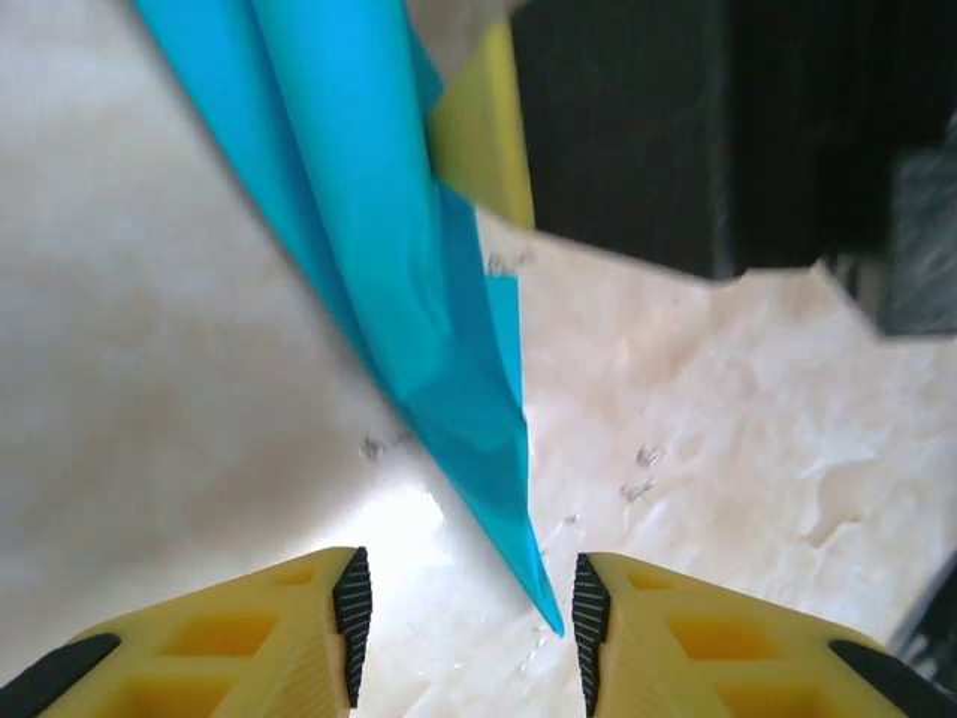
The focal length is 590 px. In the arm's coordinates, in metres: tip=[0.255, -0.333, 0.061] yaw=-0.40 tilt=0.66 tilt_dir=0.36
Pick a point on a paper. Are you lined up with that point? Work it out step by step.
Paper: pixel (404, 253)
Spot straight below the gripper: (374, 511)
Offset right in the image ≈ 0.000 m
Offset up in the image ≈ 0.056 m
Image right, in the arm's axes = (cos(yaw), sin(yaw)) = (cos(-0.40), sin(-0.40)) = (0.921, -0.389)
Image up, in the arm's axes = (-sin(yaw), cos(yaw)) = (0.389, 0.921)
Move = offset right × image right + offset up × image up = 0.000 × (0.921, -0.389) + 0.056 × (0.389, 0.921) = (0.022, 0.052) m
Target = tip + move = (0.255, -0.333) + (0.022, 0.052) = (0.277, -0.281) m
Distance to move = √(0.022² + 0.052²) = 0.056 m
Lined up (within 0.02 m)? 0.056 ≥ 0.02, so no
